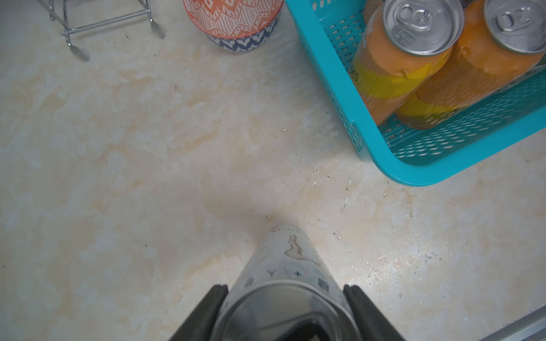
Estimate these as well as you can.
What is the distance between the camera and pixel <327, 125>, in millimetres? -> ~247 millimetres
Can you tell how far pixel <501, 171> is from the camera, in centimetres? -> ~22.4 centimetres
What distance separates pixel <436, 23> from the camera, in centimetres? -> ~13.4 centimetres
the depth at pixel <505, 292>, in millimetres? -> ~204 millimetres
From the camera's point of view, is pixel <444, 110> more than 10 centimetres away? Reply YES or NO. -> YES
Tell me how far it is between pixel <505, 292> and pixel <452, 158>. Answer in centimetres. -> ~20.8 centimetres
